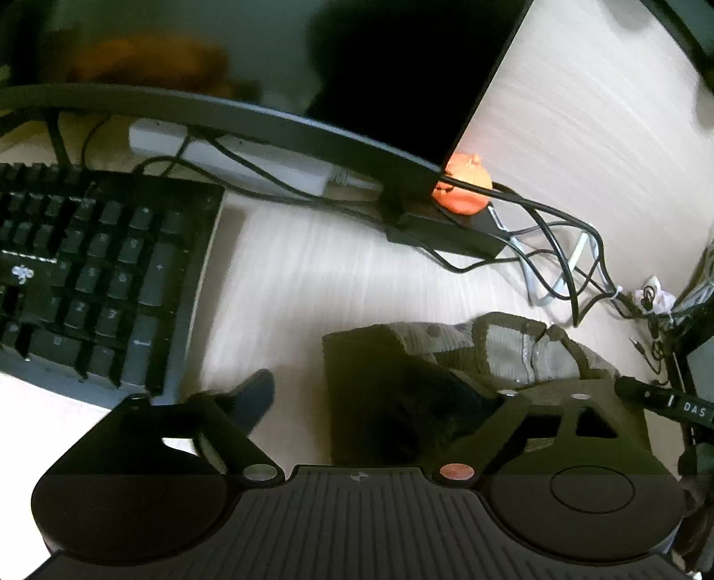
- Is the white power strip at (278, 165) out past 9.5 centimetres from the camera?
- Yep.
- The flat black box at (446, 232) or the black mechanical keyboard at (89, 285): which one is nearer the camera?
- The black mechanical keyboard.
- So how far away from us is the spot at pixel (289, 86) in this picture? A rough figure will do.
- ~12 centimetres.
- How distant is the flat black box at (446, 232) from the spot at pixel (485, 366)? A rough figure will do.
- ~11 centimetres.
- How far does the camera sit from the dark curved monitor at (312, 67)? A rough figure will do.
- ~11 centimetres.
- distance from camera to the spot at pixel (114, 357)? A rough figure will do.
- ~11 centimetres.
- If I'm looking through this camera, how far away is the spot at pixel (555, 192)? A rough figure will do.
- ~27 centimetres.
